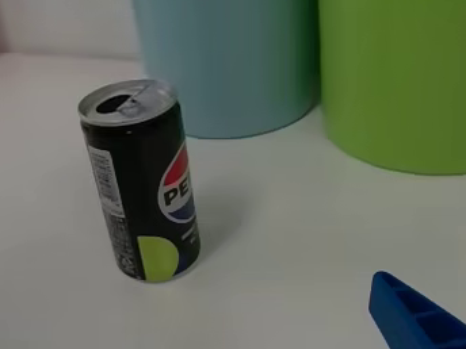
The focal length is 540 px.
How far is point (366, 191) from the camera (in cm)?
34.7
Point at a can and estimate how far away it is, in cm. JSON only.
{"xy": [136, 144], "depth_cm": 25.8}
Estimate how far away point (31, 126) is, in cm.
51.2
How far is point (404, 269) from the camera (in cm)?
28.2
